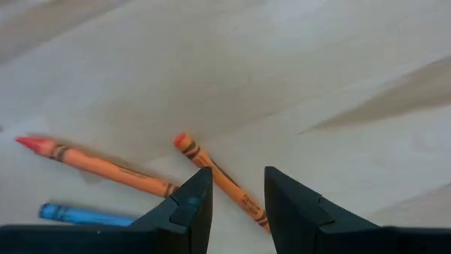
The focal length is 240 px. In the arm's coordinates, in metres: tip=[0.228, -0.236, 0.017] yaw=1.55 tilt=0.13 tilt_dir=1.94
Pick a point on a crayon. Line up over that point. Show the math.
Crayon: pixel (189, 148)
Spot straight below the gripper: (229, 154)
Error right in the image ~ -0.022 m
Error up in the image ~ 0.006 m
Image right, in the arm's axes = (cos(yaw), sin(yaw)) = (cos(1.55), sin(1.55)) = (0.021, 1.000)
Image up, in the arm's axes = (-sin(yaw), cos(yaw)) = (-1.000, 0.021)
Move = error right * image right + error up * image up = -0.022 * (0.021, 1.000) + 0.006 * (-1.000, 0.021) = (-0.006, -0.022) m
Goal = tip + move = (0.228, -0.236) + (-0.006, -0.022) = (0.222, -0.258) m
Length of the move = sqrt((-0.006)**2 + (-0.022)**2) = 0.023 m
Lined up already (within 0.02 m)? 0.023 >= 0.02, so no
